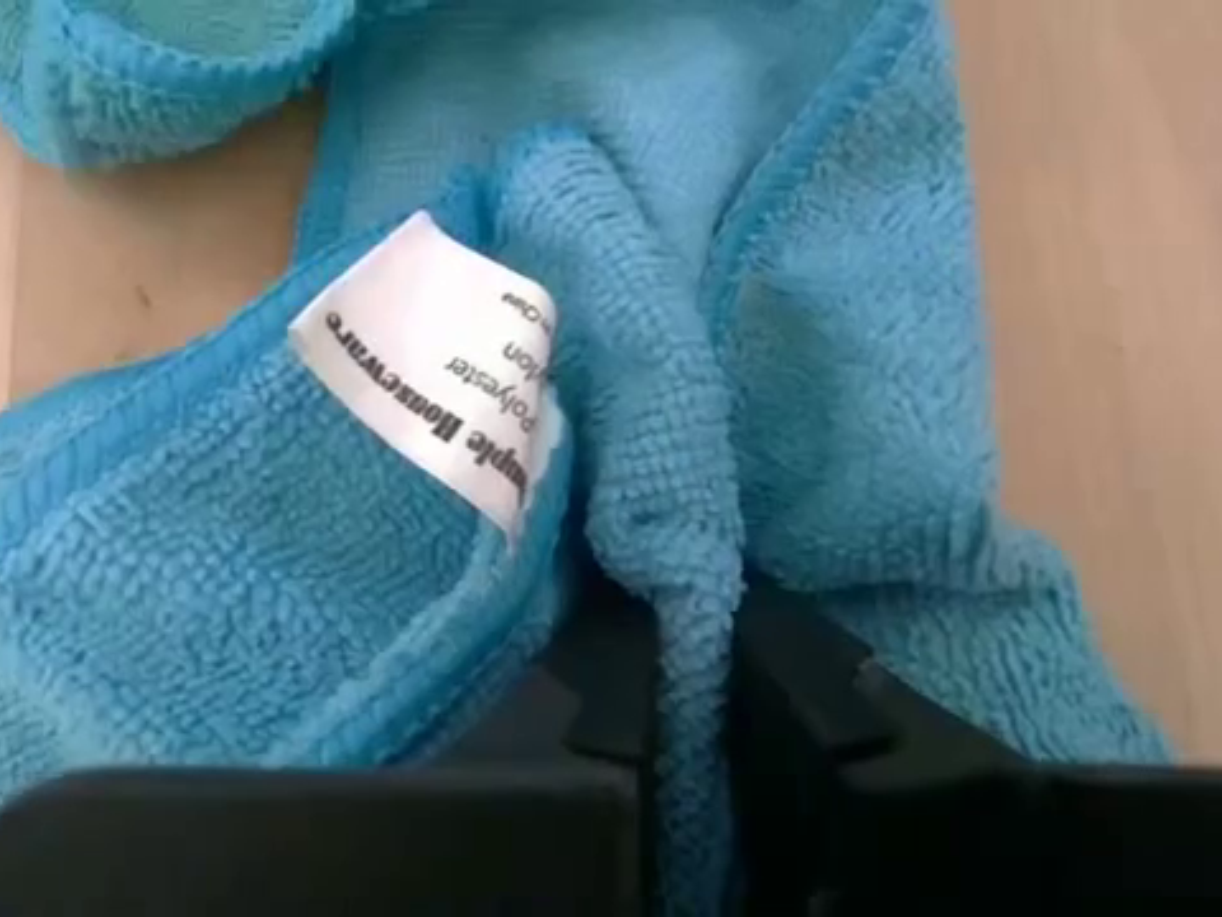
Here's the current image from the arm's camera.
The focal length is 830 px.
1. is the white tag over 6.1 cm wide
[A] Yes [B] No
B
